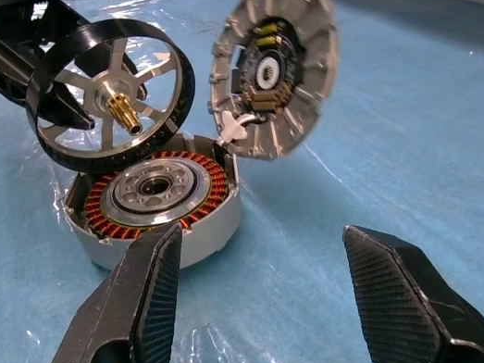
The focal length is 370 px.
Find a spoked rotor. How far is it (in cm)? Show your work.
Pixel: (115, 97)
Edge pixels: (39, 140), (178, 49)
Size in pixels = sqrt((178 - 39)^2 + (140 - 49)^2) = 166 px
Physical size: about 8.0 cm
Distance = focal length * physical size / size in pixels = 370 * 8.0 / 166 = 17.8 cm
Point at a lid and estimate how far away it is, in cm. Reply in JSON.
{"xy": [275, 51], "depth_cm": 19.0}
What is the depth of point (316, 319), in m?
0.17
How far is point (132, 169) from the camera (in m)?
0.21
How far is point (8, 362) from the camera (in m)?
0.17
